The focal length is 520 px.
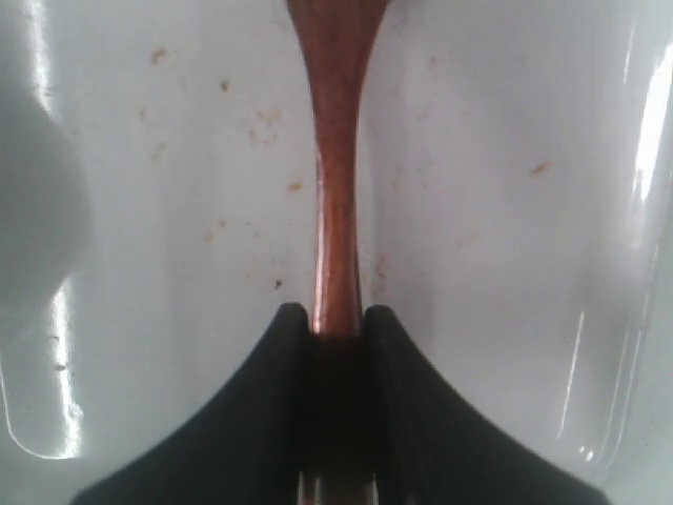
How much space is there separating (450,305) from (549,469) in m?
0.090

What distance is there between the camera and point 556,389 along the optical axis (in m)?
0.159

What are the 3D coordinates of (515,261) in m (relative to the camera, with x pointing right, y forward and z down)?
(0.053, 0.152, 0.009)

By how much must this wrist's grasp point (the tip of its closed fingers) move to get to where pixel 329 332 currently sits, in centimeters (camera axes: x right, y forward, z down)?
(0.0, -2.1, -1.2)

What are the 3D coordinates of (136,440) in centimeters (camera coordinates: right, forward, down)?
(-5.7, 15.0, 6.1)

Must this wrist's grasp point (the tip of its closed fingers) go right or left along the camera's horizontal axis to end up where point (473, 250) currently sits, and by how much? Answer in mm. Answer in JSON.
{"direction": "right", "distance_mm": 41}

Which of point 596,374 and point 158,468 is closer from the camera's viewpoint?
point 158,468

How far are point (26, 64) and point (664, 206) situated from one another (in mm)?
178

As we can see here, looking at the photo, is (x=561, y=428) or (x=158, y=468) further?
(x=561, y=428)

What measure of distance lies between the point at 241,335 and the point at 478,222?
0.247 ft

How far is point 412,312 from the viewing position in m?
0.152

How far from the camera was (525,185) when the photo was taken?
148 millimetres

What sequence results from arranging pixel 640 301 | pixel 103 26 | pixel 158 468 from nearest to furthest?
pixel 158 468 → pixel 103 26 → pixel 640 301

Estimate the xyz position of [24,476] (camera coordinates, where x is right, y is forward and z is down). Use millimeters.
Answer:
(-88, 148, 70)

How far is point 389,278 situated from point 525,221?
0.139 feet

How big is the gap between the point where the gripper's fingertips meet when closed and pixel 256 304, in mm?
36

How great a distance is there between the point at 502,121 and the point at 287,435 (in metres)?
0.104

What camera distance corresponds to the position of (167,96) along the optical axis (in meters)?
0.136

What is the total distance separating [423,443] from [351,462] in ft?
0.110

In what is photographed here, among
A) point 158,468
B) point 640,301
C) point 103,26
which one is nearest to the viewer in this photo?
point 158,468

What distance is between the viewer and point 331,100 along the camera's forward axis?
10.1 cm

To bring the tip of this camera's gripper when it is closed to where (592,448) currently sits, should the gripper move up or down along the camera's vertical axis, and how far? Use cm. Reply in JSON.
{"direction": "down", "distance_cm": 3.6}

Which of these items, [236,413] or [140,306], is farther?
[140,306]

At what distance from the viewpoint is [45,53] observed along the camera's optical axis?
132 millimetres

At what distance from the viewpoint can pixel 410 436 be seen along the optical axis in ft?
0.231

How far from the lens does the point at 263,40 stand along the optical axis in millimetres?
136

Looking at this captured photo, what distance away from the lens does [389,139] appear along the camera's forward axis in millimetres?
143
